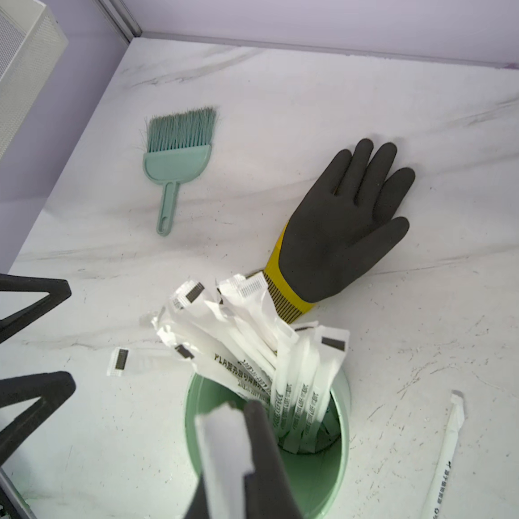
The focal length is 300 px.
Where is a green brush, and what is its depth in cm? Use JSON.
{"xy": [177, 155], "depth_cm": 46.8}
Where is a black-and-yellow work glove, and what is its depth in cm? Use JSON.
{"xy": [343, 229], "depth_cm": 33.7}
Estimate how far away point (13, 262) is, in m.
0.554
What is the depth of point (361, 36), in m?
0.414
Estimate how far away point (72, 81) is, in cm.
56.3
